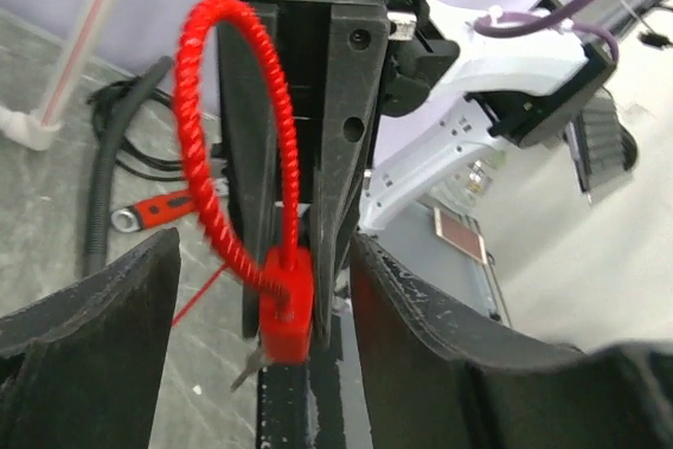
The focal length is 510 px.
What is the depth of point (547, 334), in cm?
206.3
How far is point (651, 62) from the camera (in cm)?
107.4
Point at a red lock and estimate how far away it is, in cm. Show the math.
Pixel: (284, 312)
Edge pixels: (286, 270), (286, 363)
Span in the image = 363 - 270 = 93 px
True span ≈ 3.3 cm
Distance from the camera = focal length · true span / span in the image = 510 · 3.3 / 93 = 18.1 cm
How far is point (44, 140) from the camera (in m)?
0.57
